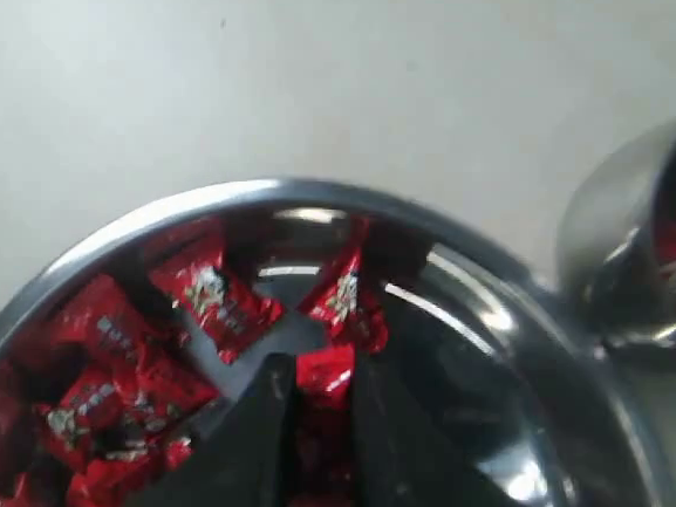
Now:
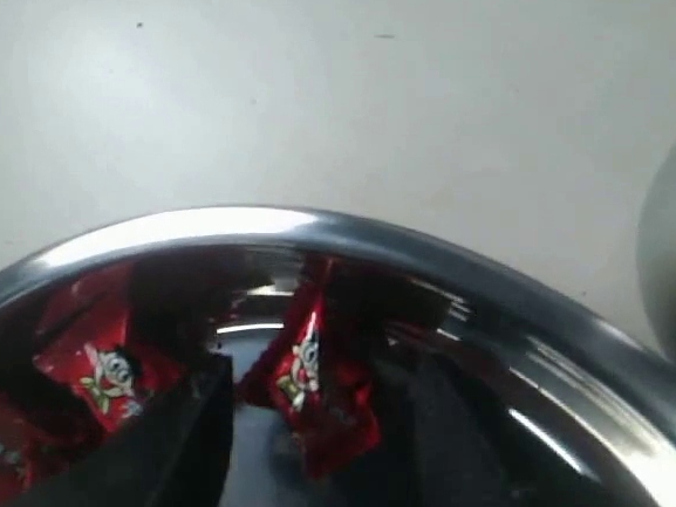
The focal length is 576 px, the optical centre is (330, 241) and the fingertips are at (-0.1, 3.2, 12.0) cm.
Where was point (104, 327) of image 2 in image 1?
[206, 255]
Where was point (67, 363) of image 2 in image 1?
[175, 278]
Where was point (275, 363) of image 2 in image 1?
[322, 287]
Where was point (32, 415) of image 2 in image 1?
[142, 313]
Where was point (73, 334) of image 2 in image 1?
[181, 258]
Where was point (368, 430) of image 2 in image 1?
[376, 339]
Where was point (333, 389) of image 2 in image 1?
[362, 310]
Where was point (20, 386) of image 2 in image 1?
[135, 293]
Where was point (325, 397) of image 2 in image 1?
[358, 314]
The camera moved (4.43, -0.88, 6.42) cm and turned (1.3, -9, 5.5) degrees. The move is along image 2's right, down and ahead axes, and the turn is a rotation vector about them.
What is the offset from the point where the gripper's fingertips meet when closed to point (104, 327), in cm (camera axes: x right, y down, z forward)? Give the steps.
Same point in image 1: (206, 255)
Lens distortion: small
Without the rotation = (206, 255) rotated by (-1.3, 9, -5.5) degrees = (301, 275)
Shift in x = 301 - 104 = 197 px
Pixels from centre = 301 - 330 = -29 px
Depth = (focal length × move right - pixels from centre × move ahead) / shift = (576 × 4.43 - (-29) × 6.42) / 197 = (2551.68 - (-186.18)) / 197 = 2737.86 / 197 = 13.9 cm
Right of the camera = (x - centre x) × depth / focal length = (104 - 330) × 13.9 / 576 = -5.5 cm
Down from the camera = (y - centre y) × depth / focal length = (327 - 241) × 13.9 / 576 = 2.1 cm
Offset = (right, down, depth) - fingertips = (-5.5, 2.1, 13.9) - (-0.1, 3.2, 12.0) = (-5.4, -1.1, 1.9) cm
Is that point where the fingertips would close? no
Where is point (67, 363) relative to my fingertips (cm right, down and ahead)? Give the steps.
Same point in image 1: (175, 278)
Lens distortion: small
Without the rotation = (175, 278) rotated by (-1.3, 9, -5.5) degrees = (273, 300)
Shift in x = 273 - 67 = 206 px
Pixels from centre = 273 - 330 = -57 px
Depth = (focal length × move right - pixels from centre × move ahead) / shift = (576 × 4.43 - (-57) × 6.42) / 206 = (2551.68 - (-365.94)) / 206 = 2917.62 / 206 = 14.2 cm
Right of the camera = (x - centre x) × depth / focal length = (67 - 330) × 14.2 / 576 = -6.5 cm
Down from the camera = (y - centre y) × depth / focal length = (363 - 241) × 14.2 / 576 = 3.0 cm
Offset = (right, down, depth) - fingertips = (-6.5, 3.0, 14.2) - (-0.1, 3.2, 12.0) = (-6.4, -0.2, 2.2) cm
Is that point where the fingertips would close? no
